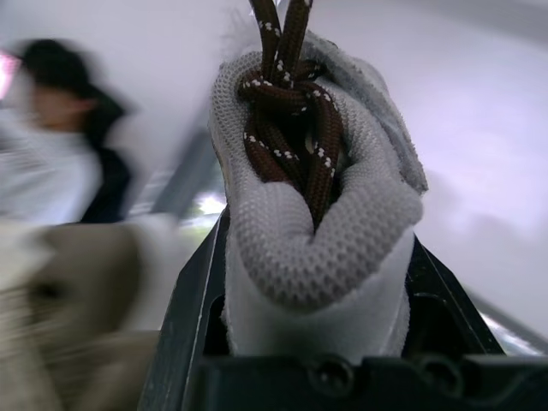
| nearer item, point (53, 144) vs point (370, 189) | point (370, 189) |
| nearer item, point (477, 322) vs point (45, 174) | point (477, 322) |
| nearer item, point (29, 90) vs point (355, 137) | point (355, 137) |
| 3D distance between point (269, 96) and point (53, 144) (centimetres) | 102.3 |
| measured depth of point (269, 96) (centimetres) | 6.7 |
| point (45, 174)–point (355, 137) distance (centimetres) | 102.0 |
